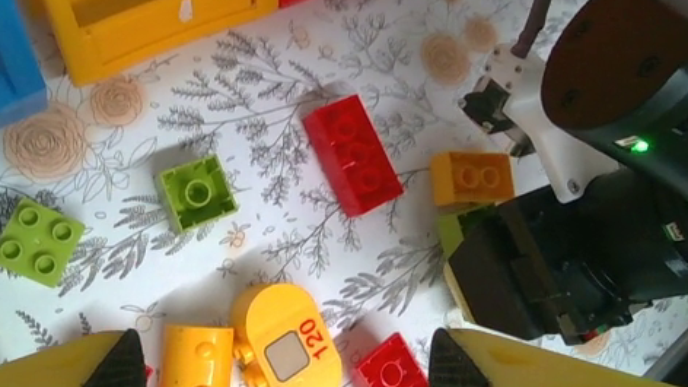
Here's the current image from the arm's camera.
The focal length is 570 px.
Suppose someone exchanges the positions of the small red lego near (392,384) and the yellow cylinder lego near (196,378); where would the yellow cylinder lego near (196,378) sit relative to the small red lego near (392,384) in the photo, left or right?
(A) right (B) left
A
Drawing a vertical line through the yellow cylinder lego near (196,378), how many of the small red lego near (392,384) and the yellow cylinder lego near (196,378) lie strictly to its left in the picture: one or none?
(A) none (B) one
A
